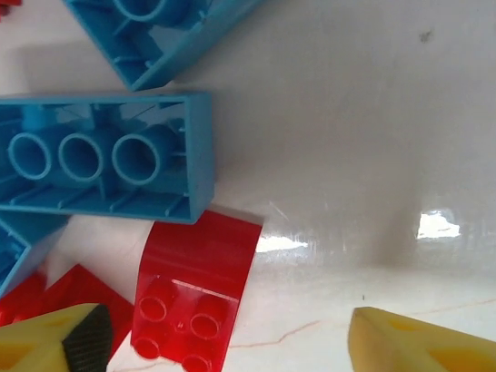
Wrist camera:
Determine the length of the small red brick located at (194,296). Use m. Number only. 0.049
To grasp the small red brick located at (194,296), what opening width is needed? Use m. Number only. 0.031
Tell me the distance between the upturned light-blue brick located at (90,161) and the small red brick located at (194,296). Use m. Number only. 0.048
